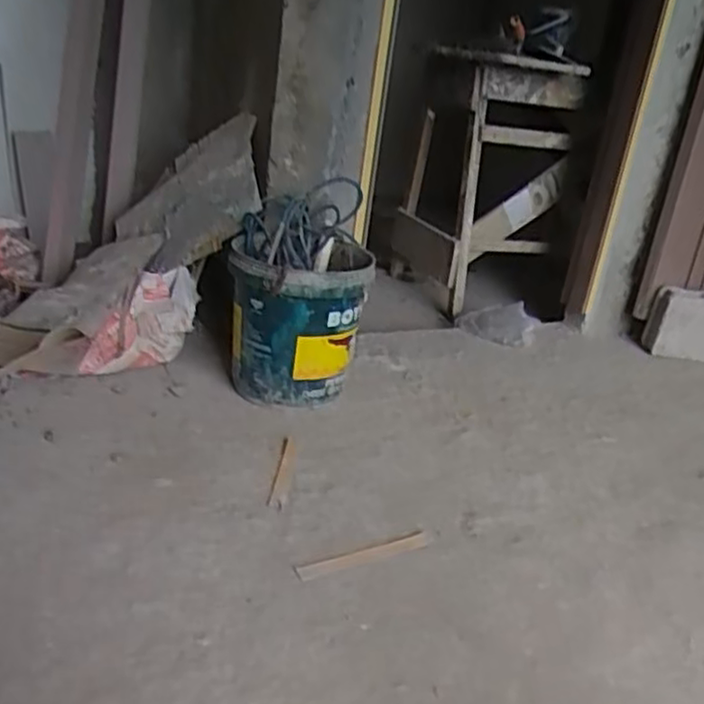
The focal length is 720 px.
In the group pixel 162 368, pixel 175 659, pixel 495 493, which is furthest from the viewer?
pixel 162 368

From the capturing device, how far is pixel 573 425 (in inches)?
66.80

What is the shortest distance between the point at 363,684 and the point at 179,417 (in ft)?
2.636

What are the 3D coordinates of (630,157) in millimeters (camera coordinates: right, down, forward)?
(931, -650, 2383)

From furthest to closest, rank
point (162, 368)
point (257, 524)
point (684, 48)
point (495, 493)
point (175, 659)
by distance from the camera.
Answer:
point (684, 48) → point (162, 368) → point (495, 493) → point (257, 524) → point (175, 659)

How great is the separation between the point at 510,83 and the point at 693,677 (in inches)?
76.44

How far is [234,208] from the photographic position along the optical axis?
1747 mm

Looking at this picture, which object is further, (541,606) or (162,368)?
(162,368)

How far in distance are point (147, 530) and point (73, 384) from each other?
60.6cm

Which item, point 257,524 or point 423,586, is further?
point 257,524

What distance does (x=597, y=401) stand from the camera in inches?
72.75

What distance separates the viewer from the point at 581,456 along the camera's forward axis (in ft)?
5.124

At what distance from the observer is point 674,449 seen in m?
1.671

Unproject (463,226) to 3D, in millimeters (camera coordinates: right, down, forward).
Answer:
(401, -450, 2575)

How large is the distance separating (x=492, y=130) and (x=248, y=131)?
1.038 metres

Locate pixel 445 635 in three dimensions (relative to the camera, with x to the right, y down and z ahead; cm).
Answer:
(12.6, 38.1, 95.8)

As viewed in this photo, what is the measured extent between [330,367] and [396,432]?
200 millimetres

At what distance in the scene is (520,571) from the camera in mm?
1110

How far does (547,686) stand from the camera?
0.930 metres

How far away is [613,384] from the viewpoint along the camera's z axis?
1.981m

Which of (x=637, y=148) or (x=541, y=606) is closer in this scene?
(x=541, y=606)

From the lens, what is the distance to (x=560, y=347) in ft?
7.328

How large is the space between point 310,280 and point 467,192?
1.394 metres
